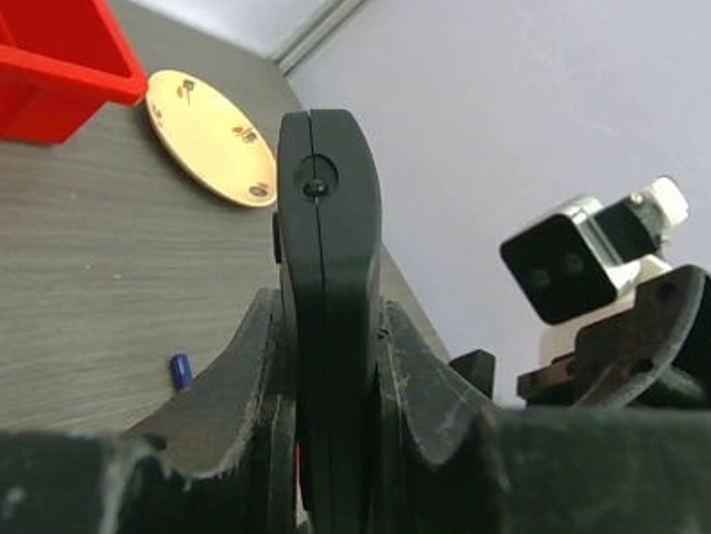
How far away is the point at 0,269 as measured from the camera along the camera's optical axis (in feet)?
1.246

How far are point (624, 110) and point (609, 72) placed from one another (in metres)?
0.045

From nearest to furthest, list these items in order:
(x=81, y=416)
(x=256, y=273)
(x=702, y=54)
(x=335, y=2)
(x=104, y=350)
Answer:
(x=81, y=416) < (x=104, y=350) < (x=256, y=273) < (x=702, y=54) < (x=335, y=2)

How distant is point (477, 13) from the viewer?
81.9cm

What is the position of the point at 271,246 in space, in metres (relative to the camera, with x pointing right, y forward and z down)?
(-0.074, 0.618, -0.019)

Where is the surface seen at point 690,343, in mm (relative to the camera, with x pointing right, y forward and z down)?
(98, 206, 22)

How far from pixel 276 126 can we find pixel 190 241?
295 mm

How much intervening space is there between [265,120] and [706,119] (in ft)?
1.510

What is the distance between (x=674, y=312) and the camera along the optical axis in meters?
0.203

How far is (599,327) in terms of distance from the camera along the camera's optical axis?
0.249 meters

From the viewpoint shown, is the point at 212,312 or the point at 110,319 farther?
the point at 212,312

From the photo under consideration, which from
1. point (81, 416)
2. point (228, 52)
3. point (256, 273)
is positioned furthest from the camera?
point (228, 52)

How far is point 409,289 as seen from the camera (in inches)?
32.35

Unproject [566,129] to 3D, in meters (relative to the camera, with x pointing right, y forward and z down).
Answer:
(0.232, 0.765, -0.151)

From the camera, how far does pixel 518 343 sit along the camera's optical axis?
78.6 cm

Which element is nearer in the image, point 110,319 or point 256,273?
point 110,319

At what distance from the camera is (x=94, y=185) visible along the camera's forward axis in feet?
1.583

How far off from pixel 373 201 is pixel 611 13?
755 mm

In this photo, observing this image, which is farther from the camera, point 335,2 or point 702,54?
point 335,2

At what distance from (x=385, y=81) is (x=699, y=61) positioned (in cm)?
35.8

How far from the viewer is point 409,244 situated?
2.787ft

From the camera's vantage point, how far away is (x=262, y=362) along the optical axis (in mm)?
105

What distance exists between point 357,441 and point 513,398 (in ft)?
2.336
